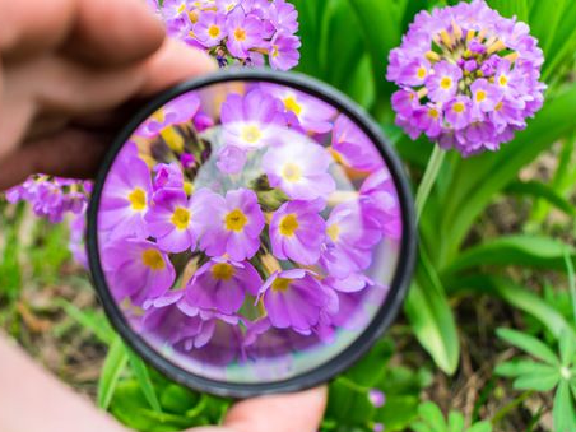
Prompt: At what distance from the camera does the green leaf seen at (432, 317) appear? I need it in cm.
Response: 60.9

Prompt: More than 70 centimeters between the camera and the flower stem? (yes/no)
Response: no

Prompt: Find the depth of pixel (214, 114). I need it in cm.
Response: 42.9

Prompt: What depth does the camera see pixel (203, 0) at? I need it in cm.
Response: 49.0

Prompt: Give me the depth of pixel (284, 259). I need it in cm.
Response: 43.0

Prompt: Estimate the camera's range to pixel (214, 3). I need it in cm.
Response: 48.5

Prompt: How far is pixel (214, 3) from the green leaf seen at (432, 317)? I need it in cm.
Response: 22.0

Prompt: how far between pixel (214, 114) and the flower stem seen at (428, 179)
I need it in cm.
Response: 15.0

